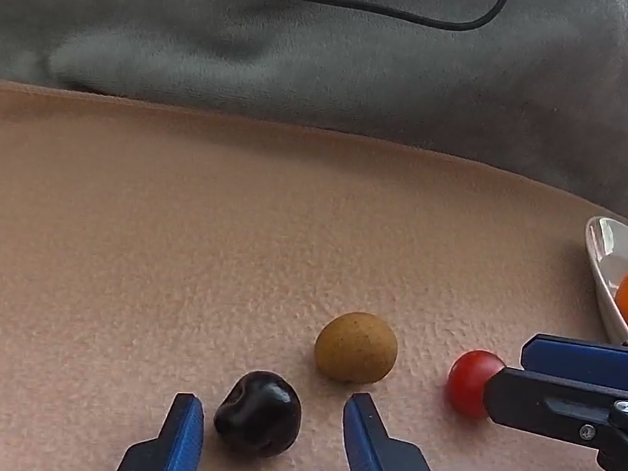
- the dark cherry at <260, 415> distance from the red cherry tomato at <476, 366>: 8.3 centimetres
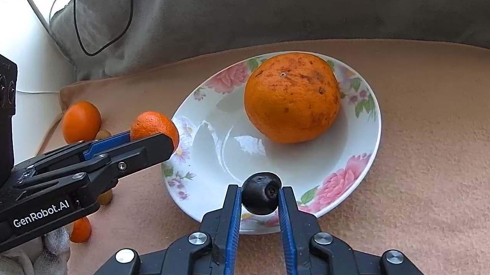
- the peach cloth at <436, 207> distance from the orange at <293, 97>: 12.9 centimetres
